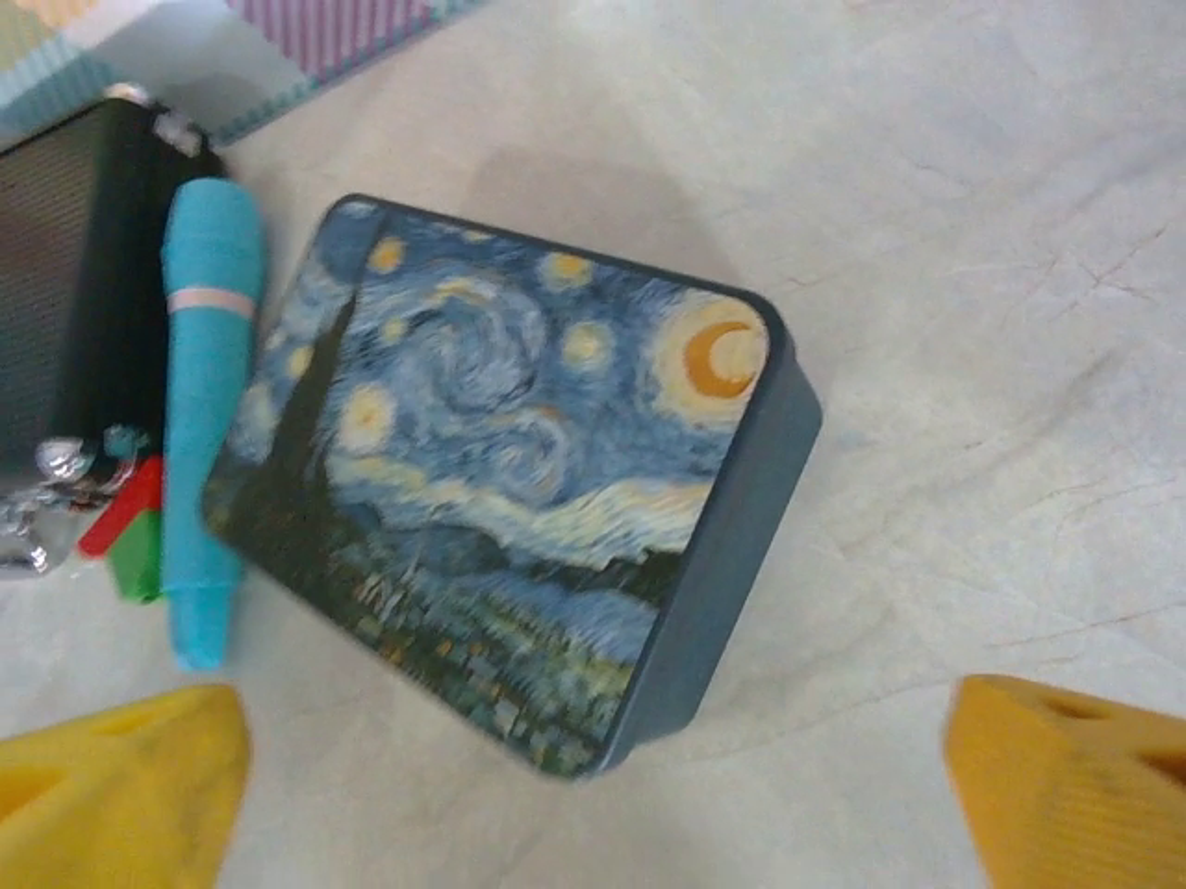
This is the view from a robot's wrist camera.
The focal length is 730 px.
Query: Hey, how wide's the painted tin?
Options: 12.7 cm | 7.9 cm
Result: 12.7 cm
Query: Find the distance between the painted tin and the camera.
Options: 31.9 cm | 19.3 cm
Result: 19.3 cm
Query: Compute the real length of the painted tin.
Options: 18.1 cm | 25.9 cm | 37.1 cm
Result: 18.1 cm
